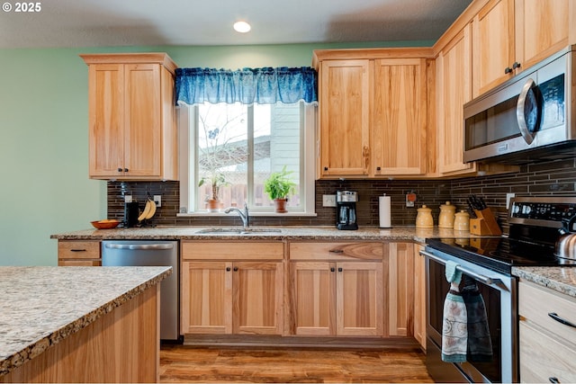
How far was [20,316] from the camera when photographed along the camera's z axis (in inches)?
29.2

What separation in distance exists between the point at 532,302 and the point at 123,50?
12.0 feet

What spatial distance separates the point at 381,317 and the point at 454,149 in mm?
1337

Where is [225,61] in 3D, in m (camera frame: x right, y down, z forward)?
(-0.60, -1.25, 3.04)

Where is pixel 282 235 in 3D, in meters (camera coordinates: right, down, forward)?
(-0.04, 0.33, 2.39)

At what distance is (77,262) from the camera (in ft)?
8.08

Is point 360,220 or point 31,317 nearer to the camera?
point 31,317

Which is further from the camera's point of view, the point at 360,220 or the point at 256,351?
the point at 360,220

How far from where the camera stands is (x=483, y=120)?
6.11ft

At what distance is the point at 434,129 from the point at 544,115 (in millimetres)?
1269

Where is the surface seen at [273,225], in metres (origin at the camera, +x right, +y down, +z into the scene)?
(-0.14, 0.31, 2.97)

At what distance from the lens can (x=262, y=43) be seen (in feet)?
9.87

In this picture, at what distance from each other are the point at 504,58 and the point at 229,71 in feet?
7.08

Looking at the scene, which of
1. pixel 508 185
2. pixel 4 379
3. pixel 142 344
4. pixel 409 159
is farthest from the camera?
pixel 409 159

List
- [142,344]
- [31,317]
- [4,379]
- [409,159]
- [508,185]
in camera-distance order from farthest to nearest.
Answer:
[409,159]
[508,185]
[142,344]
[31,317]
[4,379]

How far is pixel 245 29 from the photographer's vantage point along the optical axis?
2.76 m

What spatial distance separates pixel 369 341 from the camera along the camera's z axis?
2412 mm

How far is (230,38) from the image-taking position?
291 centimetres

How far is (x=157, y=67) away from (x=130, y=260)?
1.61 meters

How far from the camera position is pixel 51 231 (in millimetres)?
3113

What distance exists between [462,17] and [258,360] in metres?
2.79

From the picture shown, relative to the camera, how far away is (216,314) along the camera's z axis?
240 centimetres
